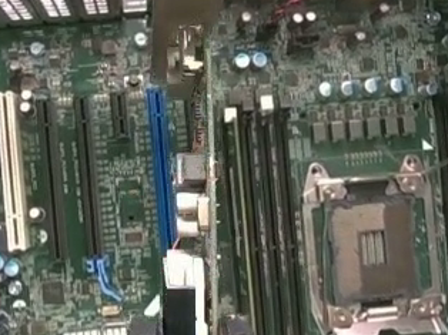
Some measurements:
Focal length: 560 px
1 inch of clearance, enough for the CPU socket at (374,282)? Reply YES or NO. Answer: NO
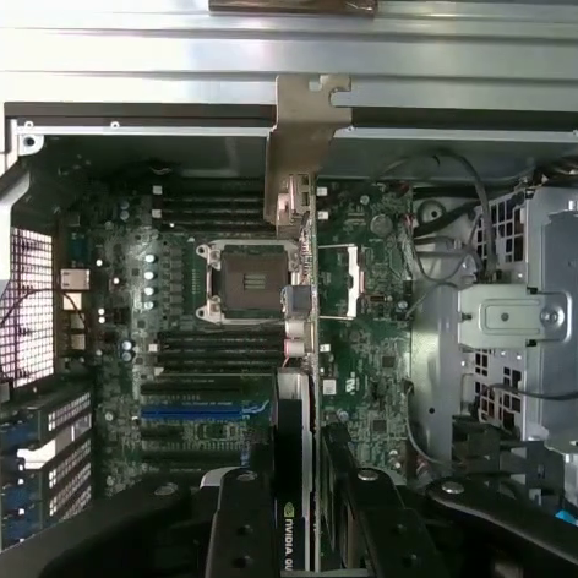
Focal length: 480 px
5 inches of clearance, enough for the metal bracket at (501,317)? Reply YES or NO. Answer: YES
